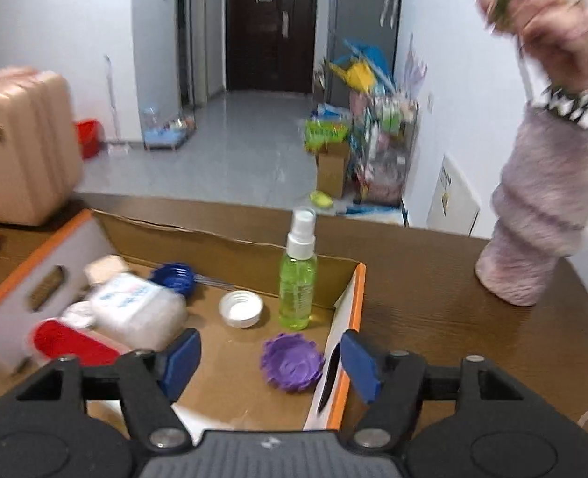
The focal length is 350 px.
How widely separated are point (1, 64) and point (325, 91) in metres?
3.180

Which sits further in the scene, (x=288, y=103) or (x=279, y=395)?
(x=288, y=103)

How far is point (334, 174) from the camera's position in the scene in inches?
80.68

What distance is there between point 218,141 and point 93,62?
1304 mm

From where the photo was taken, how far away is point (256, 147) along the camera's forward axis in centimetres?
277.7

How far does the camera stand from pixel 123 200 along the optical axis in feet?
1.785

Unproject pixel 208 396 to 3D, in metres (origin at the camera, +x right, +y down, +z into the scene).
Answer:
(-0.074, 0.138, 0.276)

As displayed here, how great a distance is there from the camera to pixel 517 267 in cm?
36.8

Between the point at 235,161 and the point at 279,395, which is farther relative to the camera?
the point at 235,161

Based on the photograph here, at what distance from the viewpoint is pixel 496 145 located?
2.861ft

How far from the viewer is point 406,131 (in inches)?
71.41

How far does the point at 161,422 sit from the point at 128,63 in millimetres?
2871

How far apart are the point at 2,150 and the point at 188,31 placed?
11.631 ft

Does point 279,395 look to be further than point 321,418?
Yes

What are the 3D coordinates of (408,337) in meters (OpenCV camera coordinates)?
(0.123, 0.104, 0.348)

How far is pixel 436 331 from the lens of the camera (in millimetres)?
356

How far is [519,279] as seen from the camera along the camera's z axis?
1.216 feet

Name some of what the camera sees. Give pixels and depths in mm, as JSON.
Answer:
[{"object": "cardboard box", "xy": [225, 244], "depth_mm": 358}, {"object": "purple cap", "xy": [293, 362], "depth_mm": 291}]
